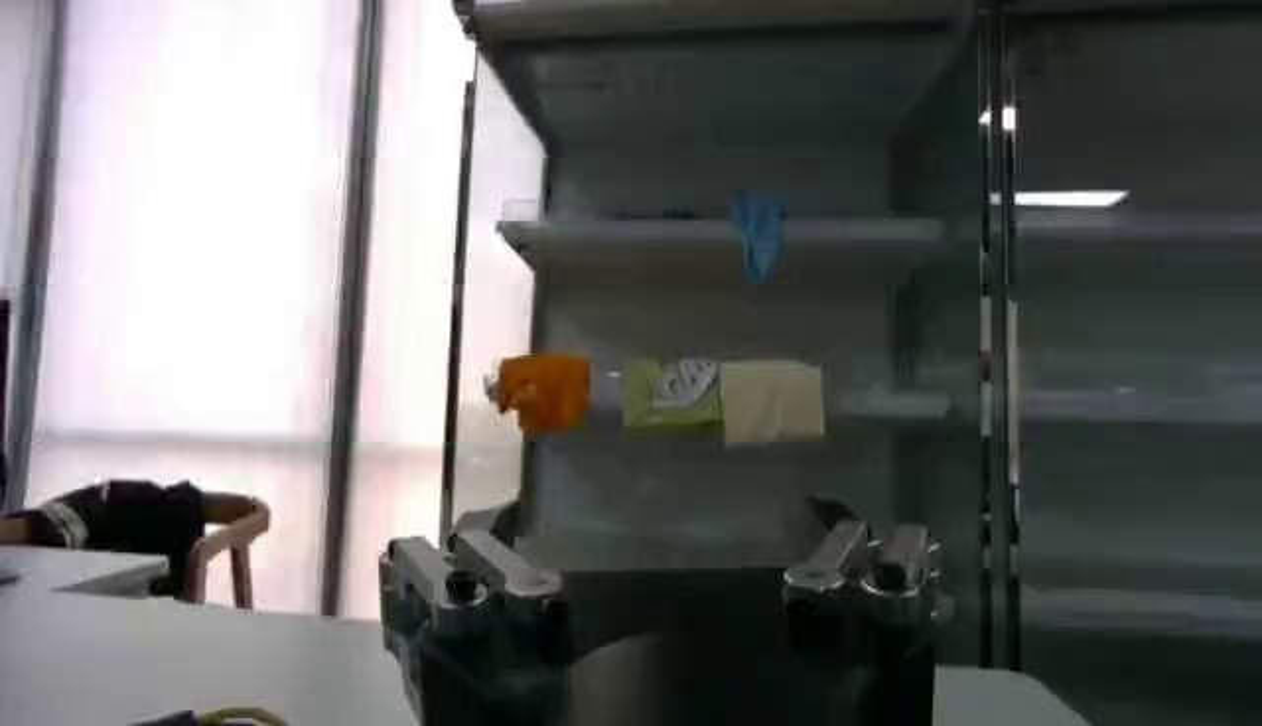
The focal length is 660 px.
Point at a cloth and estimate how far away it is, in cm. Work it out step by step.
Location: (773, 389)
Opposite edges: (721, 404), (824, 398)
Span in the image = √((824 − 721)² + (404 − 398)²) = 103 px
Physical span ≈ 19.2 cm
Depth = focal length × physical span / span in the image = 660 × 19.2 / 103 = 123.0 cm
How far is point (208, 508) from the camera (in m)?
1.909
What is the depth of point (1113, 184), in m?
1.121
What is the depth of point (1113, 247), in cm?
113.7
